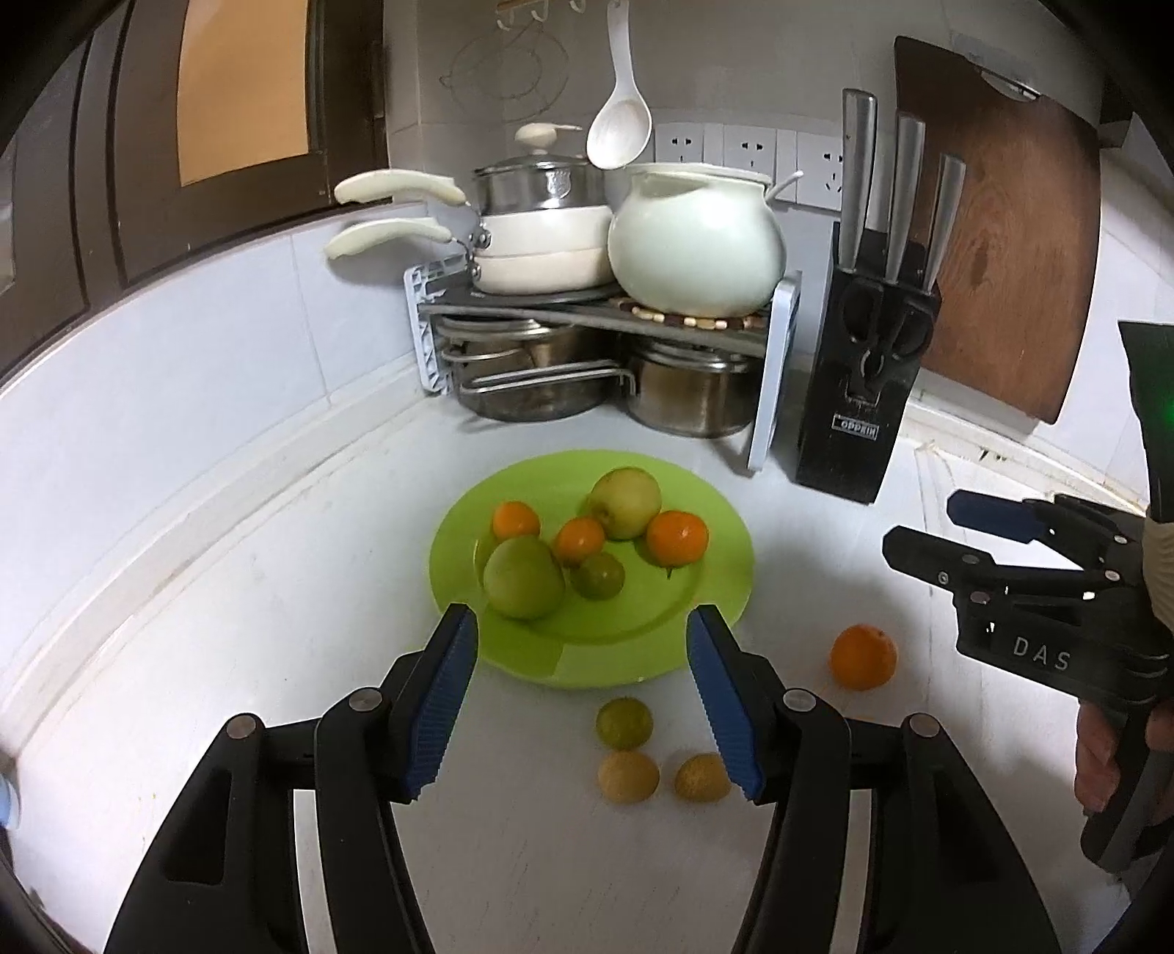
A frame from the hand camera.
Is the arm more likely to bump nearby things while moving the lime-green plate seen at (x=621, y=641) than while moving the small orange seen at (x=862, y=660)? yes
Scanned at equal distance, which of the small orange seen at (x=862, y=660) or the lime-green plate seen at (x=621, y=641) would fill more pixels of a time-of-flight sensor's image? the lime-green plate
